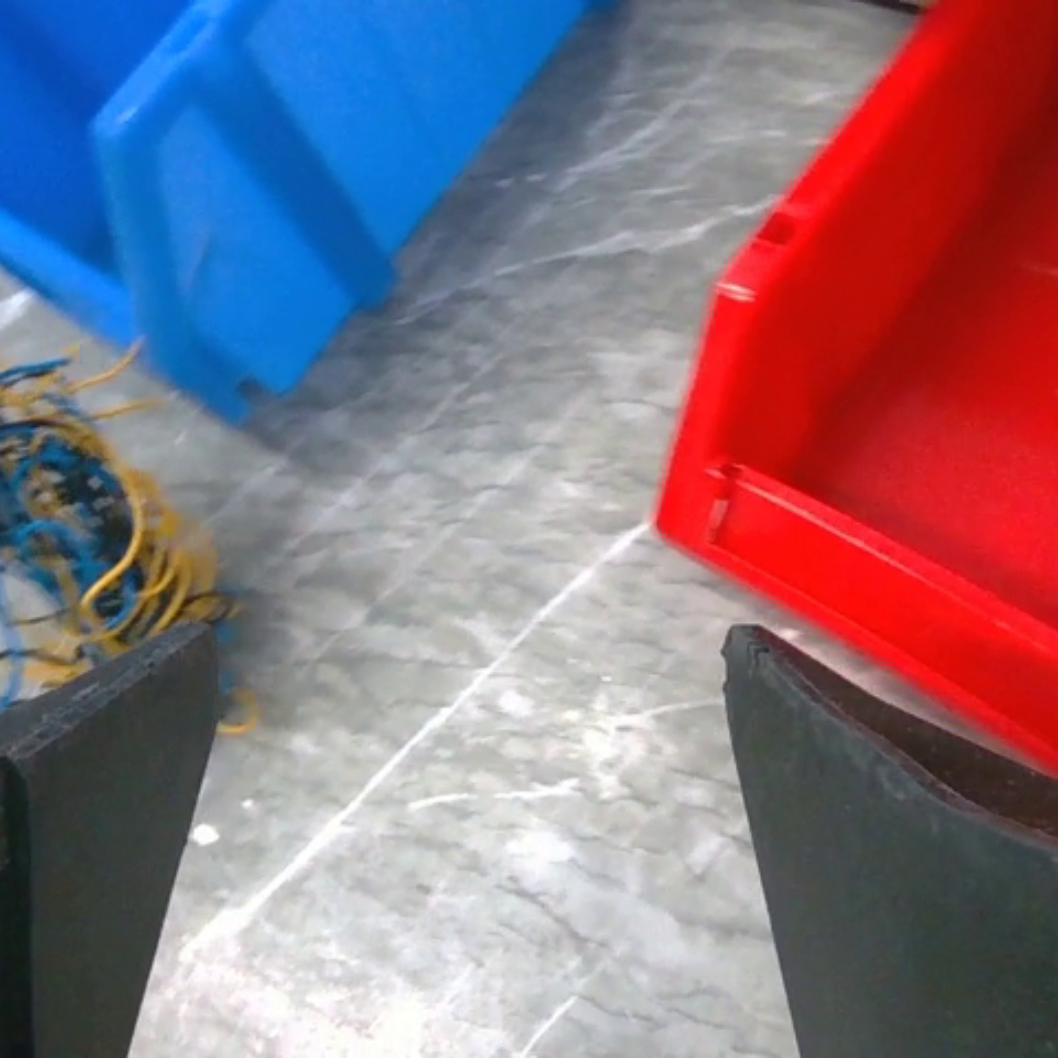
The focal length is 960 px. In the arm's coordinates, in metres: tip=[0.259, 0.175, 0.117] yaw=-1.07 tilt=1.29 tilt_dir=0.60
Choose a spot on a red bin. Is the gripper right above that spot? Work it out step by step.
Red bin: at (1045, 450)
Going straight down, the gripper lands at: (618, 758)
Offset right in the image ~ 0.112 m
Offset up in the image ~ 0.069 m
Image right, in the arm's axes = (cos(yaw), sin(yaw)) = (cos(-1.07), sin(-1.07)) = (0.480, -0.877)
Image up, in the arm's axes = (-sin(yaw), cos(yaw)) = (0.877, 0.480)
Move = offset right * image right + offset up * image up = 0.112 * (0.480, -0.877) + 0.069 * (0.877, 0.480) = (0.114, -0.065) m
Target = tip + move = (0.259, 0.175) + (0.114, -0.065) = (0.373, 0.110) m
Distance to move = sqrt(0.114**2 + (-0.065)**2) = 0.131 m
Lined up (within 0.02 m)? 0.131 >= 0.02, so no
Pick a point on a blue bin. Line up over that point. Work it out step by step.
Blue bin: at (190, 155)
Going straight down, the gripper lands at: (618, 758)
Offset right in the image ~ -0.081 m
Offset up in the image ~ 0.135 m
Image right, in the arm's axes = (cos(yaw), sin(yaw)) = (cos(-1.07), sin(-1.07)) = (0.480, -0.877)
Image up, in the arm's axes = (-sin(yaw), cos(yaw)) = (0.877, 0.480)
Move = offset right * image right + offset up * image up = -0.081 * (0.480, -0.877) + 0.135 * (0.877, 0.480) = (0.080, 0.136) m
Target = tip + move = (0.259, 0.175) + (0.080, 0.136) = (0.339, 0.311) m
Distance to move = sqrt(0.080**2 + 0.136**2) = 0.158 m
Lined up before the move (within 0.02 m)? 0.158 >= 0.02, so no
